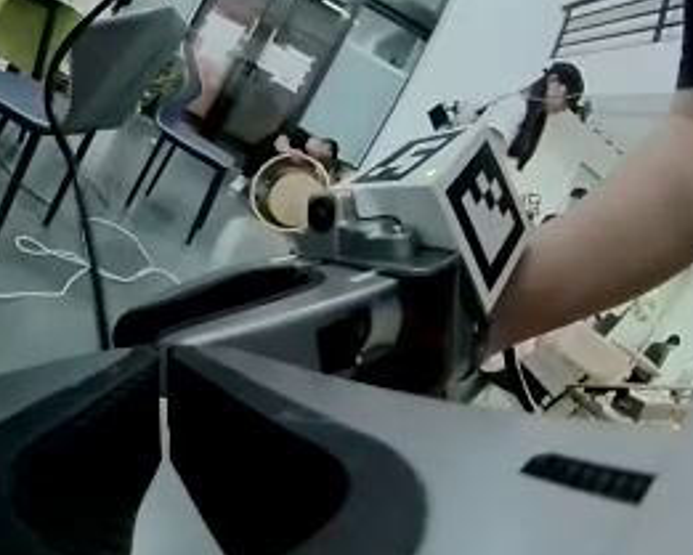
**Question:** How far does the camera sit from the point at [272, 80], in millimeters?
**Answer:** 4165 millimeters

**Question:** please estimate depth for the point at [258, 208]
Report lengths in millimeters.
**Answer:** 3294 millimeters

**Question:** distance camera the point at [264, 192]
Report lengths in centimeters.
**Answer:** 327.5 centimeters

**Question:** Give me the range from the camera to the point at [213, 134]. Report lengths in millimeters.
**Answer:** 4262 millimeters

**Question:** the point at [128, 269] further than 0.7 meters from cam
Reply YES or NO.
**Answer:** YES

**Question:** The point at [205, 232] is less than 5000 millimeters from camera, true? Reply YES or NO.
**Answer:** YES

